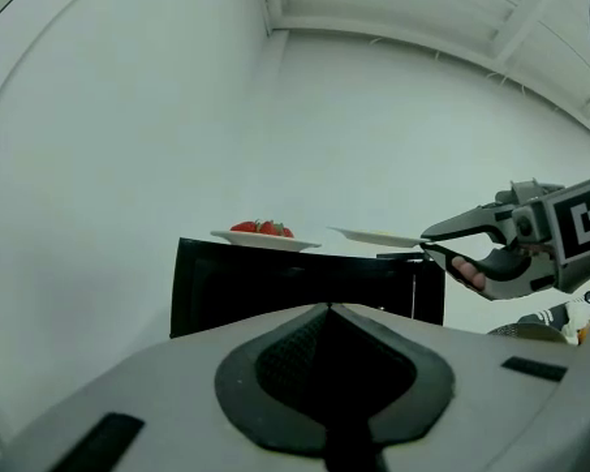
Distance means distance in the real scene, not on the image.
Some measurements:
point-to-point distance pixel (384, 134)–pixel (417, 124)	0.265m.
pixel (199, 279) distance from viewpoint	0.217m.
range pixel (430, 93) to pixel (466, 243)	1.092m.
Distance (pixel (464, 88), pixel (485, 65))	0.390m.
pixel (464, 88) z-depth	0.931m.
